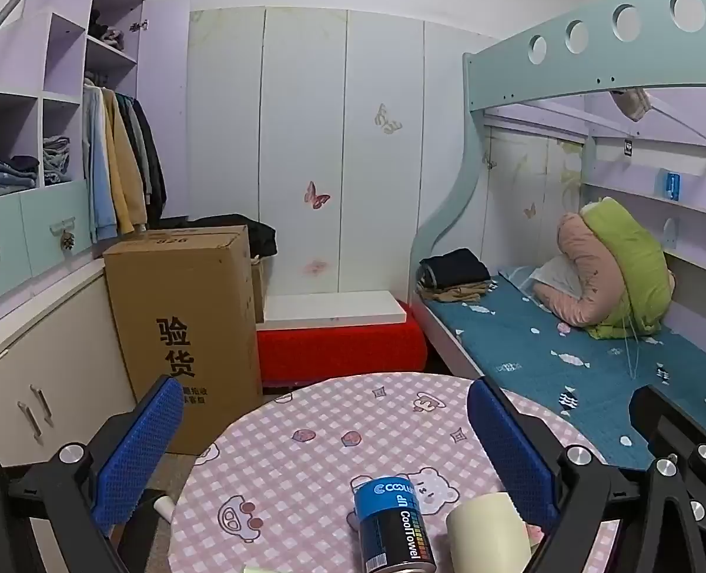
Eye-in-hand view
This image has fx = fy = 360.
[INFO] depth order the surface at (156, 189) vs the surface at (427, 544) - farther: surface at (156, 189)
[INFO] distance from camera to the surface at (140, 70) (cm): 123.1
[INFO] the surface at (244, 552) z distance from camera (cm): 28.9
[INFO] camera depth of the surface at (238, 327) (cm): 108.7
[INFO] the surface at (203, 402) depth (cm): 115.0
